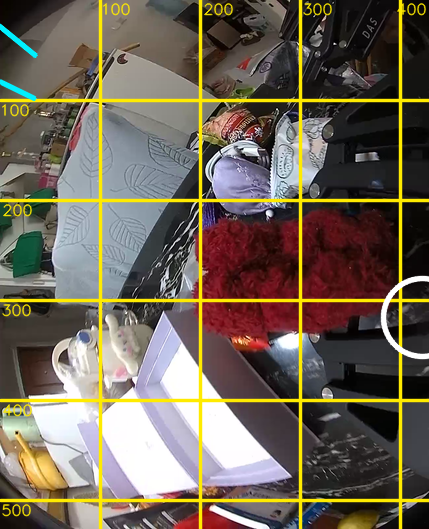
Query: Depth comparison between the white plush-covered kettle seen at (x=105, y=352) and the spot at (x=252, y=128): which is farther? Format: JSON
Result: {"answer": "white plush-covered kettle seen at (x=105, y=352)"}
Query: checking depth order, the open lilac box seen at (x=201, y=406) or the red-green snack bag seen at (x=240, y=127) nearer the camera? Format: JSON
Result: {"answer": "red-green snack bag"}
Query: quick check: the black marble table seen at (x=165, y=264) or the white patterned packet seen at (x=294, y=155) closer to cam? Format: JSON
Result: {"answer": "white patterned packet"}
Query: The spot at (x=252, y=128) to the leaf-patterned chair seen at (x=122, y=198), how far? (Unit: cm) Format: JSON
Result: {"answer_cm": 35.8}
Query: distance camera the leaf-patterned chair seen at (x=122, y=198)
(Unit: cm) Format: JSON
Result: {"answer_cm": 40.7}
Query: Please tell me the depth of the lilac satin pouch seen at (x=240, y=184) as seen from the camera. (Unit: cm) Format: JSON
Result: {"answer_cm": 16.2}
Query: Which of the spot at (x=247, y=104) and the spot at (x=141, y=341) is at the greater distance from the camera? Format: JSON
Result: {"answer": "spot at (x=141, y=341)"}
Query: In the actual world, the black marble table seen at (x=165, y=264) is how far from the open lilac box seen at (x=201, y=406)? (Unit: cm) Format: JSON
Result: {"answer_cm": 23.5}
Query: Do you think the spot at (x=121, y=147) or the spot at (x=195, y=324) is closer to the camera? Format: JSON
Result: {"answer": "spot at (x=195, y=324)"}
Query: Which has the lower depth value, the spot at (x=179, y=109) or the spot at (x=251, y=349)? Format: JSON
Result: {"answer": "spot at (x=251, y=349)"}
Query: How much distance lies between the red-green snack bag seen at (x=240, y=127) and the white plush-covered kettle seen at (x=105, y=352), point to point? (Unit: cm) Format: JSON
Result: {"answer_cm": 34.2}
